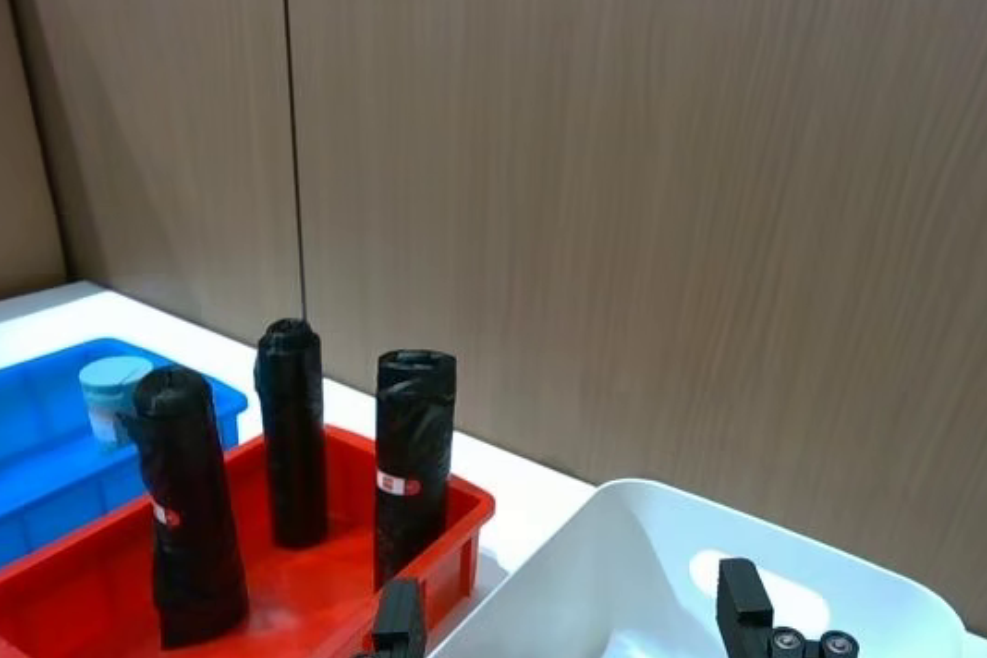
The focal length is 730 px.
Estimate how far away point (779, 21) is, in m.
0.428
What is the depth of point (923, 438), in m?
0.468
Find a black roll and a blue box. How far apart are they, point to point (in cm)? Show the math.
Black roll: pixel (287, 372), depth ≈ 44.9 cm
Blue box: pixel (45, 501), depth ≈ 43.2 cm
Offset across the image ≈ 16.0 cm
Depth offset = 44.9 − 43.2 = 1.7 cm
Total distance = √(offset across the image² + depth offset²) = √(16.0² + 1.7²) = 16.1 cm
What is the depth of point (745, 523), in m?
0.396
